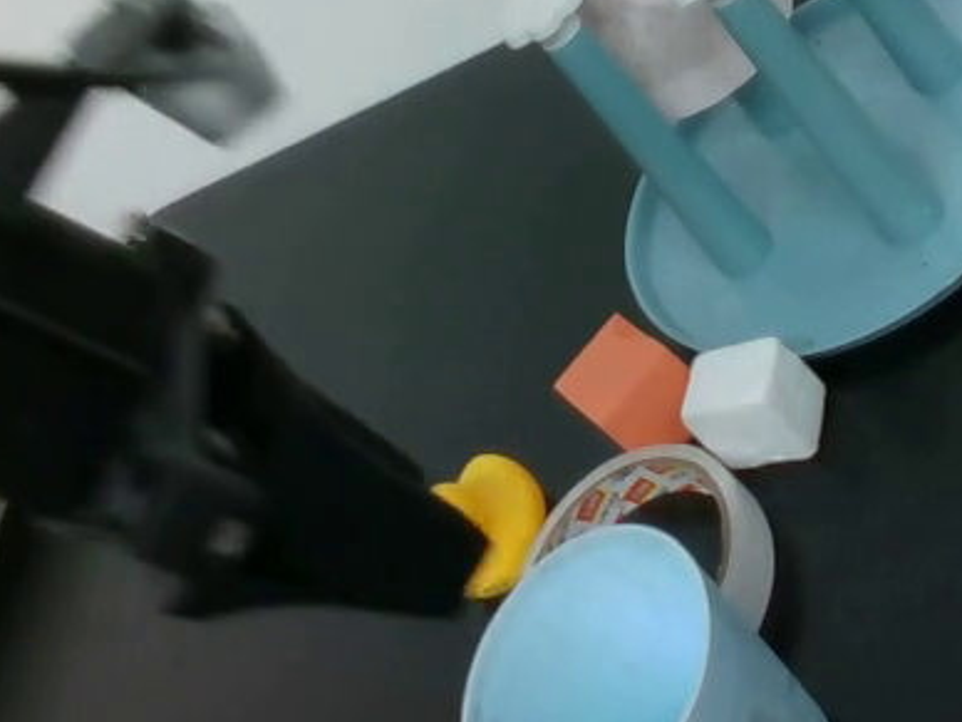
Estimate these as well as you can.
The physical width of the white cube at (752, 400) comes out to 4 centimetres.
In camera coordinates, the white cube at (752, 400) has a depth of 39 centimetres.
The orange cube at (623, 380) has a width of 4 centimetres.
The cup at (623, 656) lies at a distance from the orange cube at (623, 380) of about 10 centimetres.
